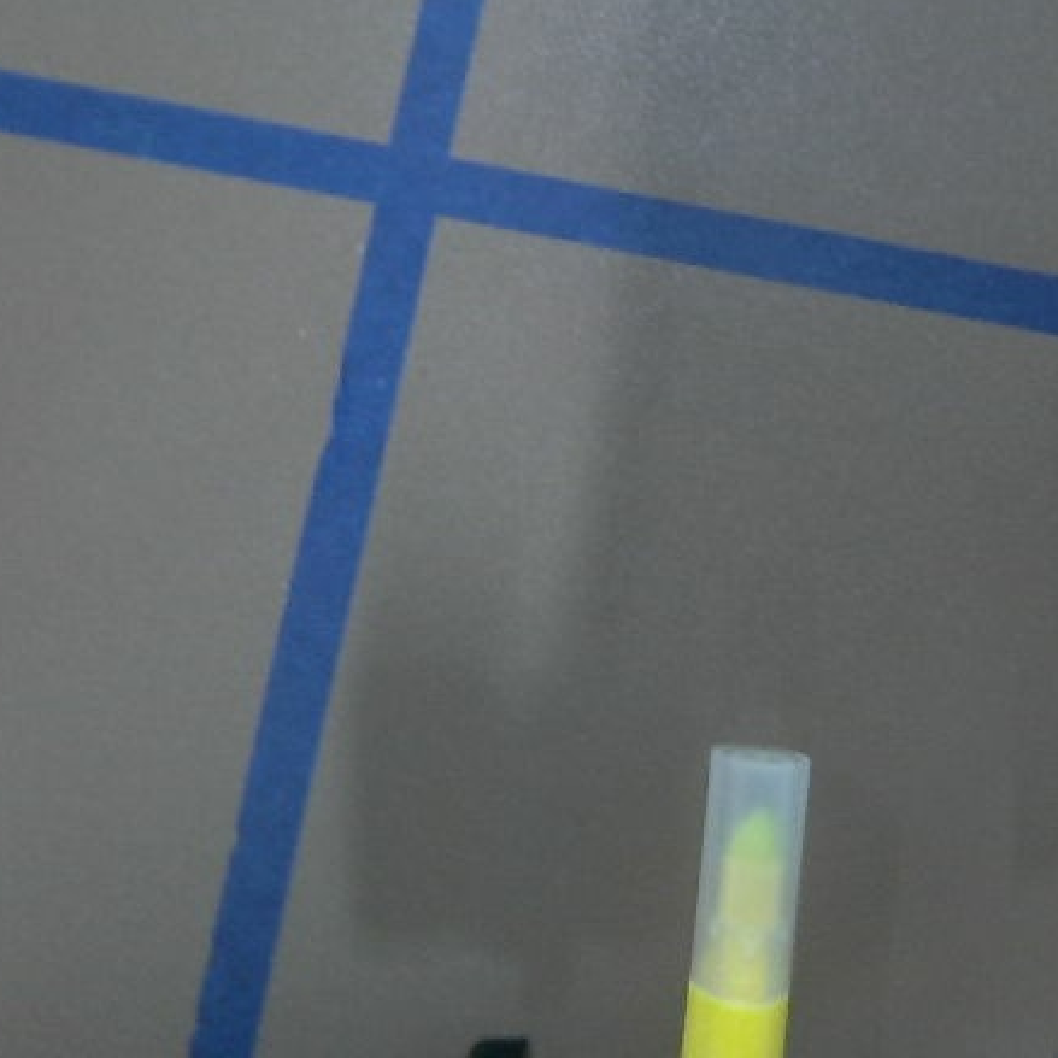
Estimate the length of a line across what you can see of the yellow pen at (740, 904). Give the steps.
True size ≈ 1.6 cm
Endpoints: (696, 900), (795, 909)
Apparent size = √((795 - 696)² + (909 - 900)²) = 99 px
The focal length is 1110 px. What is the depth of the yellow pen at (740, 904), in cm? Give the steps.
Distance = focal length × true size / apparent size = 1110 × 1.6 / 99 = 17.9 cm
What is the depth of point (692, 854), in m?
0.180
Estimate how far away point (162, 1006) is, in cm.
17.3
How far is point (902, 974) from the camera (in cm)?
18.1
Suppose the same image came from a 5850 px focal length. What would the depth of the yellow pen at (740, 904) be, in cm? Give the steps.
Distance = focal length × true size / apparent size = 5850 × 1.6 / 99 = 94.5 cm
